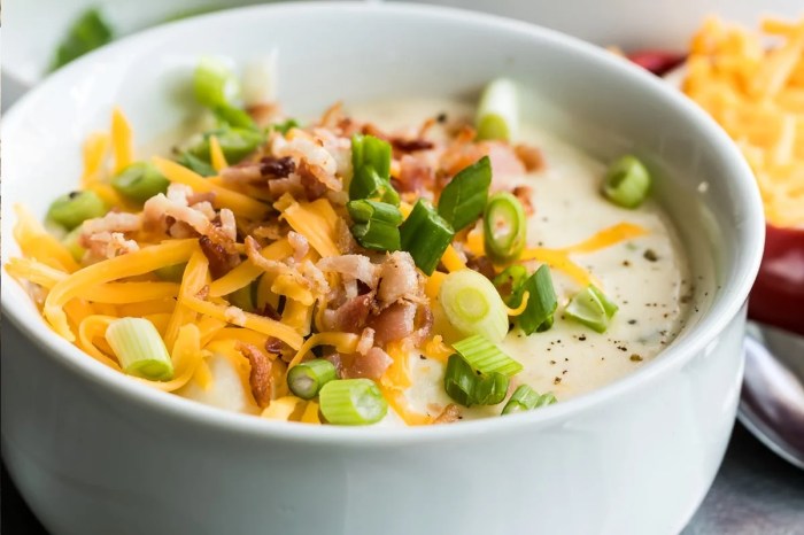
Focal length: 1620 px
Can u tell how long the soup at [361, 262] is
(in cm) -> 11.7 cm
Figure out the length of the bacon bit at [257, 373]. (in cm) -> 1.0 cm
Calculate the distance from the bacon bit at [257, 373] to the sliced green onion at [230, 144]. (in cm) -> 7.9 cm
Which of the sliced green onion at [230, 144] or the bacon bit at [257, 373] is the shorter distance from the camera? -> the bacon bit
Guess how far the soup at [361, 262] is from the lens. (in cm) -> 27.1 cm
